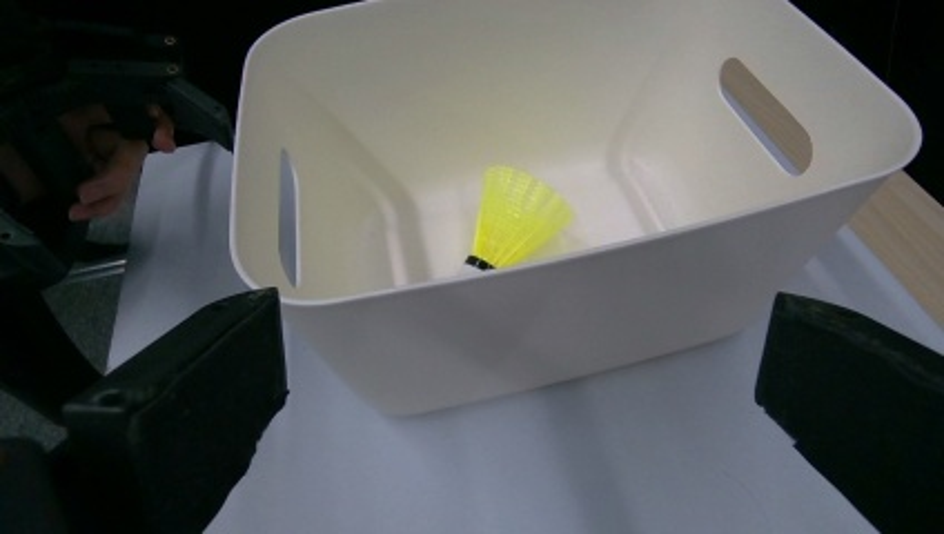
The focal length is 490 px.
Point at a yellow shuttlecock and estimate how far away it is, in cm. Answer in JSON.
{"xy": [526, 212], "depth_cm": 32.6}
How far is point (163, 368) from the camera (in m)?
0.06
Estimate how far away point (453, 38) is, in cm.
28.7
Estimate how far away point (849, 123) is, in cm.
20.5
